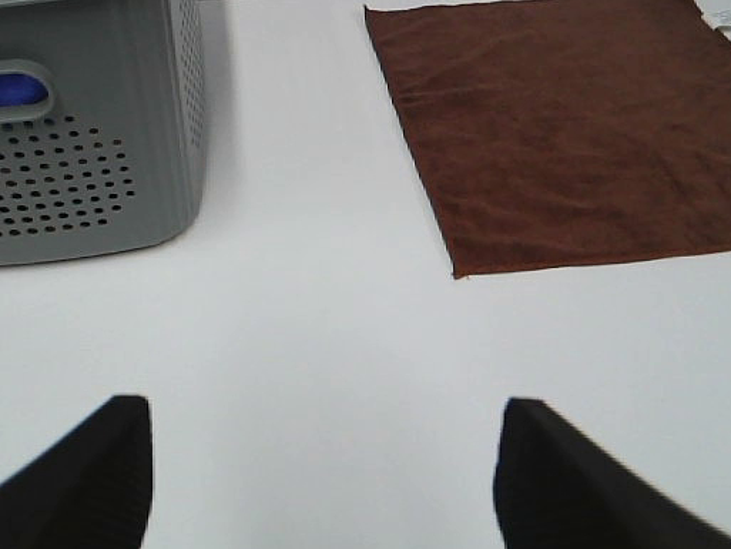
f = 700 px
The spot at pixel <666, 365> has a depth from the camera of 44 centimeters.
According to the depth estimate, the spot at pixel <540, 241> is 49 centimeters from the camera.
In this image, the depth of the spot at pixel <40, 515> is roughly 8 centimeters.
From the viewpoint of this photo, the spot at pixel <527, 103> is 59 centimeters away.
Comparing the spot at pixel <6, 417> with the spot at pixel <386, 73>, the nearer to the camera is the spot at pixel <6, 417>.
